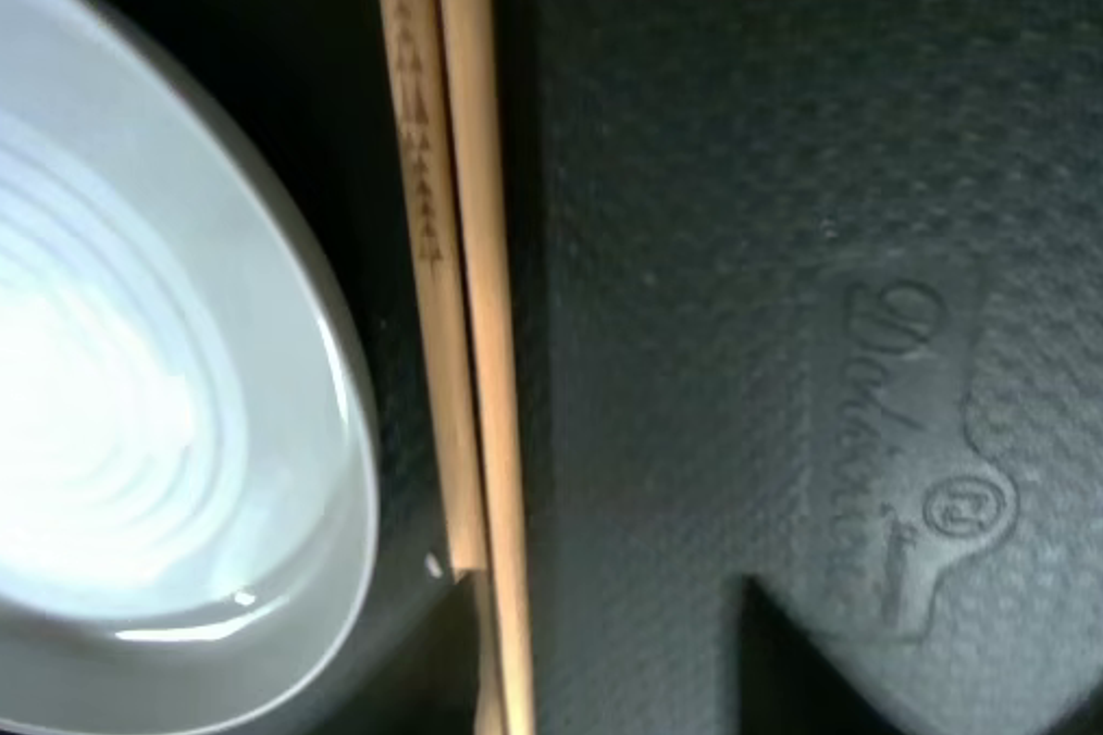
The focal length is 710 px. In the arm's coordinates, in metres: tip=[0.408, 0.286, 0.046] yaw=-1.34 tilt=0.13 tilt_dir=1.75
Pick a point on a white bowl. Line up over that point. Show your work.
White bowl: at (140, 457)
Where the gripper would land: (630, 423)
Error right in the image: about -0.112 m
Error up in the image: about -0.019 m
Image right, in the arm's axes = (cos(yaw), sin(yaw)) = (cos(-1.34), sin(-1.34)) = (0.229, -0.973)
Image up, in the arm's axes = (-sin(yaw), cos(yaw)) = (0.973, 0.229)
Move = error right * image right + error up * image up = -0.112 * (0.229, -0.973) + (-0.019) * (0.973, 0.229) = (-0.044, 0.105) m
Target = tip + move = (0.408, 0.286) + (-0.044, 0.105) = (0.364, 0.391) m
Length of the move = sqrt((-0.044)^2 + 0.105^2) = 0.114 m
Lined up before moving (within 0.02 m)? 0.114 >= 0.02, so no
